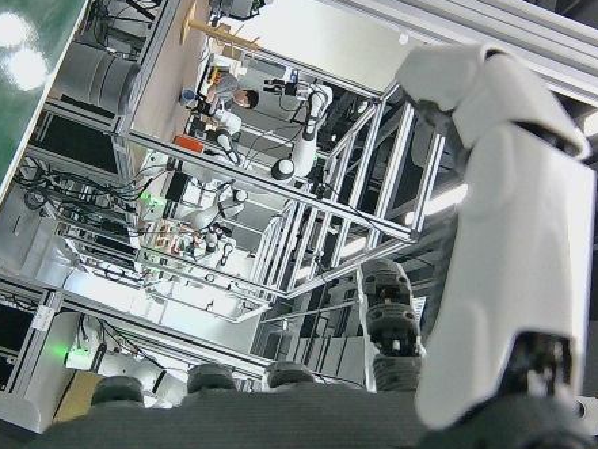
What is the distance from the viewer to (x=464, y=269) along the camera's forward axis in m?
0.08

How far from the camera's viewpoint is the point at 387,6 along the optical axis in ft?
1.84

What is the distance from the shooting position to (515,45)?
0.57 meters

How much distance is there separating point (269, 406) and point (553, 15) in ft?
1.89

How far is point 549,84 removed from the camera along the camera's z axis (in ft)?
1.96

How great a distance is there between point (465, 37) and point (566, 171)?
1.689ft

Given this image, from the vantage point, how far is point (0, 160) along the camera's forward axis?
265 millimetres

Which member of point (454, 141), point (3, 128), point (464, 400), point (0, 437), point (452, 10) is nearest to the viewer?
point (464, 400)

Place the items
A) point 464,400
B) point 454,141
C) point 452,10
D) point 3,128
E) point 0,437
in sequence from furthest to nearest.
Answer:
point 452,10 > point 0,437 > point 3,128 > point 454,141 > point 464,400

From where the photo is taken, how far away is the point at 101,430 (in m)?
0.09

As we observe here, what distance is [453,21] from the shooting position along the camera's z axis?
22.09 inches

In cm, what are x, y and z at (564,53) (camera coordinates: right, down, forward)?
(23.5, -15.2, 57.9)

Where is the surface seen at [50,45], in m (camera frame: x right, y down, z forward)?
(-0.111, -0.080, 0.275)

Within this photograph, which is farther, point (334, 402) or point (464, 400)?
point (334, 402)

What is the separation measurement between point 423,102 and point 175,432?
6.5 cm

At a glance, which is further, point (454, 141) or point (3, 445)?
point (3, 445)

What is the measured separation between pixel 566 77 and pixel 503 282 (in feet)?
1.86

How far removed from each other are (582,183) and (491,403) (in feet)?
0.10

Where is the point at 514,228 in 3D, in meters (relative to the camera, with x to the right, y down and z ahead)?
(0.026, 0.001, 0.080)

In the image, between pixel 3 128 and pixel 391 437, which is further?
pixel 3 128

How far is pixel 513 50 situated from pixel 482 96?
517mm

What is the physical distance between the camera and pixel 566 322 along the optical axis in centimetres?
7.7

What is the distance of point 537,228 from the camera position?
0.08m
